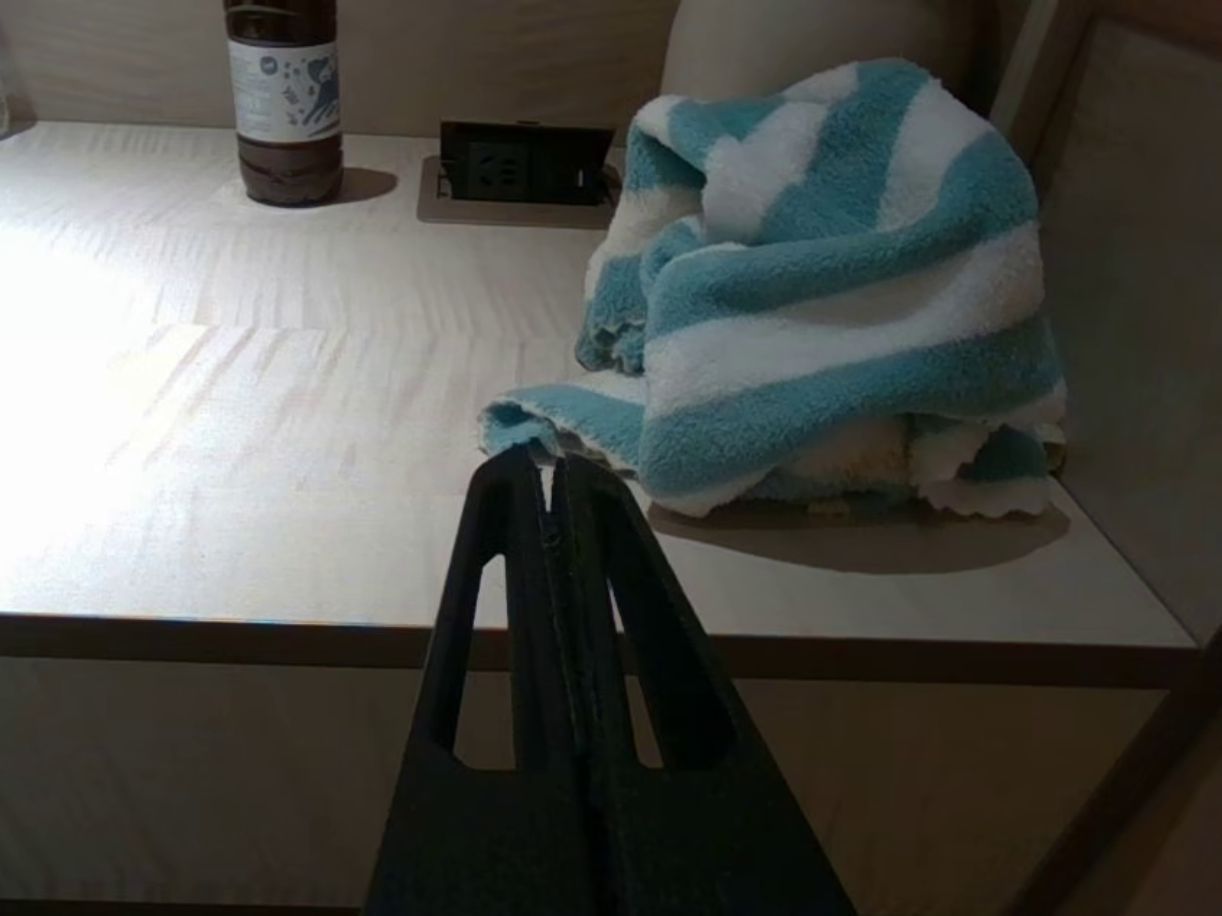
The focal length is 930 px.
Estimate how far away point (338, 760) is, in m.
0.331
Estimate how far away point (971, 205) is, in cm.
28.3
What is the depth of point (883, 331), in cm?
29.7
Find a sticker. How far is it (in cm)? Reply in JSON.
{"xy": [286, 88], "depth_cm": 53.4}
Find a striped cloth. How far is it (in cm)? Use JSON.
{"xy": [819, 348], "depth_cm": 30.2}
